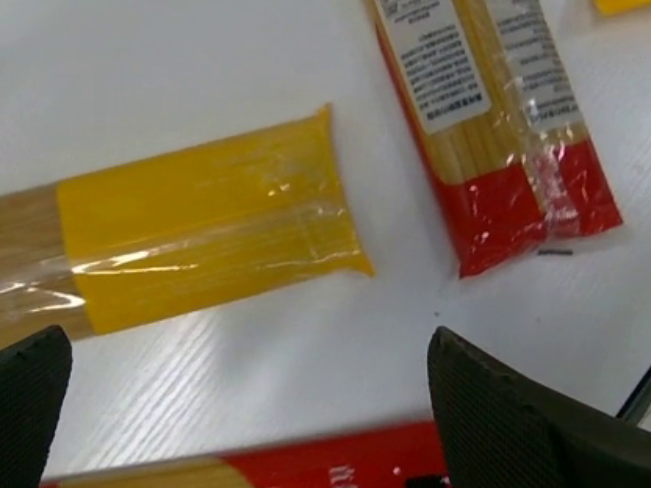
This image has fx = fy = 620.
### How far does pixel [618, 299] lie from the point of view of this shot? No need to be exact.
34 centimetres

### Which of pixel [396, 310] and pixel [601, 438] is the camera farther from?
Pixel [396, 310]

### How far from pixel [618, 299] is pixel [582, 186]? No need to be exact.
7 centimetres

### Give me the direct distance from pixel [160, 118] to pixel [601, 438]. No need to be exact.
29 centimetres

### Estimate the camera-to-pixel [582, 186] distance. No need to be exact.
32 centimetres

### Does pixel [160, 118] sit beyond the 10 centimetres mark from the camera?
Yes

